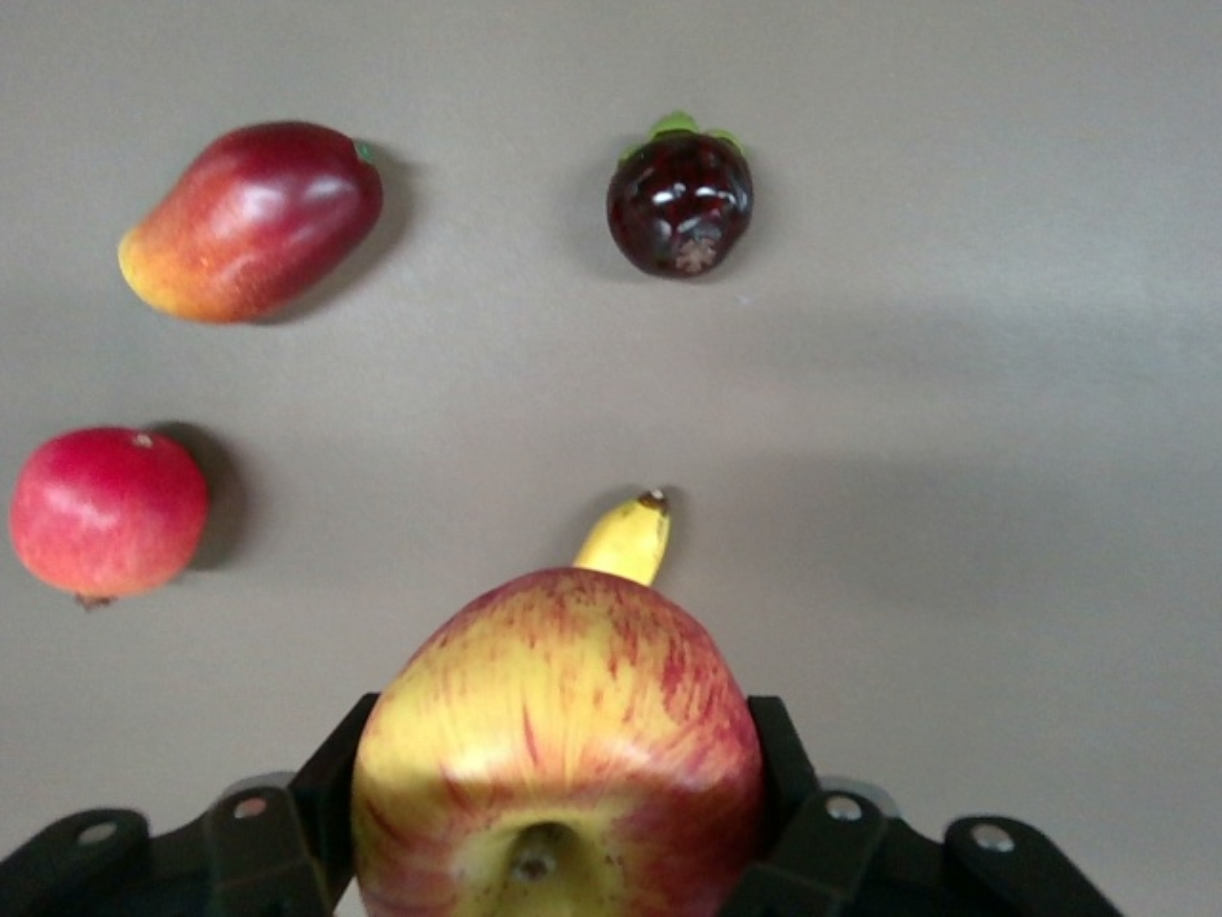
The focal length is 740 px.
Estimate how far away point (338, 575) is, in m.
0.386
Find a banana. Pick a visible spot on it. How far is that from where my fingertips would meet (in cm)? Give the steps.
Where the fingertips would meet: pixel (570, 746), depth ≈ 16.4 cm
Banana: pixel (625, 543), depth ≈ 33.9 cm
Forward = object depth - fingertip depth = 33.9 - 16.4 = 17.5 cm
Right of the fingertips ≈ 1.4 cm
Down from the fingertips ≈ -2.7 cm
Distance = √(forward² + right² + down²) = √(17.5² + 1.4² + (-2.7)²) = 17.8 cm
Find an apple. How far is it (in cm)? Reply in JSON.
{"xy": [558, 759], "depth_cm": 10.9}
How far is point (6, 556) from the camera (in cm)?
39.5
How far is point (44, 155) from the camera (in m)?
0.351
